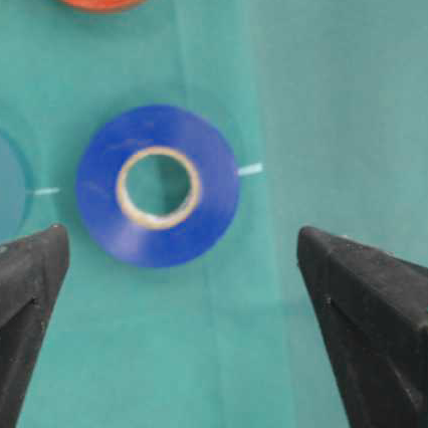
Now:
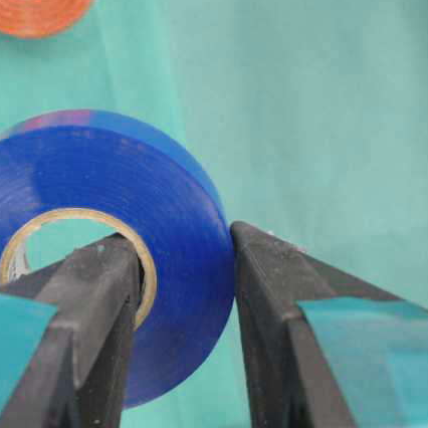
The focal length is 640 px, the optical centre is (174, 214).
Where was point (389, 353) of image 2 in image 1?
moved
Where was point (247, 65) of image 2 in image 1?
[340, 62]
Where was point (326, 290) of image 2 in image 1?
on the gripper
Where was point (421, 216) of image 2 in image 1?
out of view
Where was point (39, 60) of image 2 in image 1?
[102, 39]
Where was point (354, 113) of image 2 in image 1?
out of view
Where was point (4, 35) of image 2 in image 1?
[64, 7]
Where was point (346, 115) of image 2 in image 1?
out of view
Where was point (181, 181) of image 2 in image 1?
moved
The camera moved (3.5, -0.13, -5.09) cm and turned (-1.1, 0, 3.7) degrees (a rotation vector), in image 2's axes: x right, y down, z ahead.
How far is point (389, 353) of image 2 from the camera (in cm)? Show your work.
Match in image 1: it moved, so can't triangulate
Estimated depth ≈ 7.7 cm
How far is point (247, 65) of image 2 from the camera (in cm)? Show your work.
Match in image 1: (340, 62)
Lens distortion: small
Corrected for the turn = (340, 62) rotated by (1.1, 0, -3.7) degrees = (330, 38)
Disparity in x = 330 − 247 = 83 px
Pixels from centre = 330 − 174 = 156 px
Depth = (focal length × move right − pixels from centre × move ahead) / disparity = (640 × 3.5 − 156 × (-5.09)) / 83 = (2240 − (-794.04)) / 83 = 3034.04 / 83 = 36.6 cm
